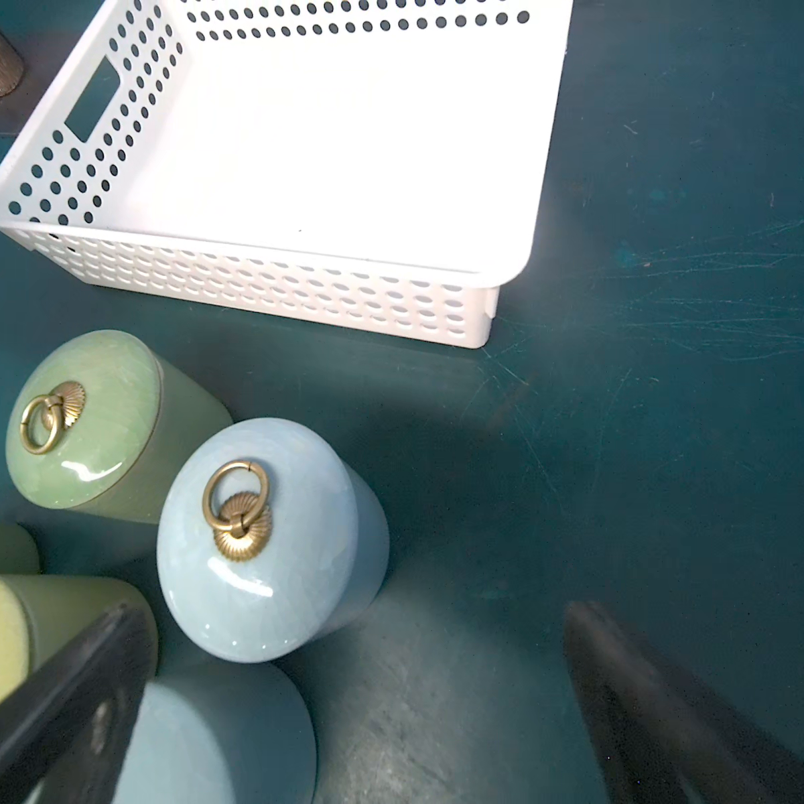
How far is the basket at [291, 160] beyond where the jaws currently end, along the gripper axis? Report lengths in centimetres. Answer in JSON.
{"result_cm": 32.9}
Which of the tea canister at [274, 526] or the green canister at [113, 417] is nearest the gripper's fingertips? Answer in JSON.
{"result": "tea canister"}
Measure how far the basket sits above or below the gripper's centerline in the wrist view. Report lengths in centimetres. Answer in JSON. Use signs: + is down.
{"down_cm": -7.6}
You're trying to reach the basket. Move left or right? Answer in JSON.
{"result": "left"}
